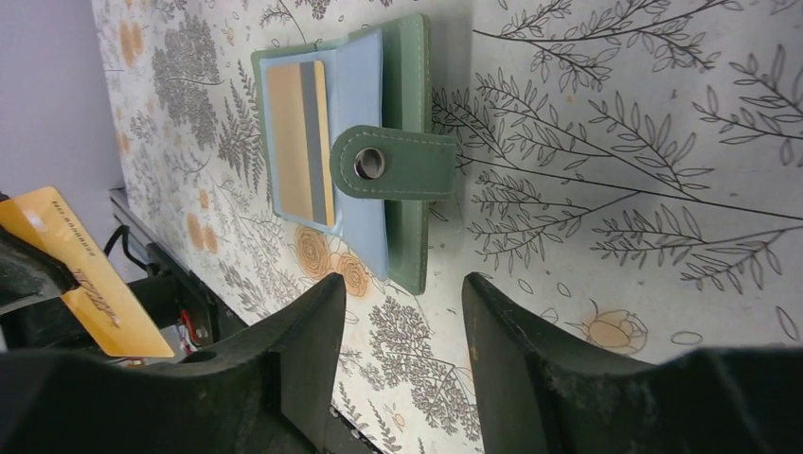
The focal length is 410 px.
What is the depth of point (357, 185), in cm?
12.3
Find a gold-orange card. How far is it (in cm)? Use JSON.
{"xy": [37, 217], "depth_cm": 16.4}
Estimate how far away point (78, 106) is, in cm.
59.7
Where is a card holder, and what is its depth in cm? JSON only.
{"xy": [391, 161], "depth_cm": 12.5}
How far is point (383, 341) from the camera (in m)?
0.235
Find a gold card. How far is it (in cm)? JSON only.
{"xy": [296, 80], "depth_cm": 21.5}
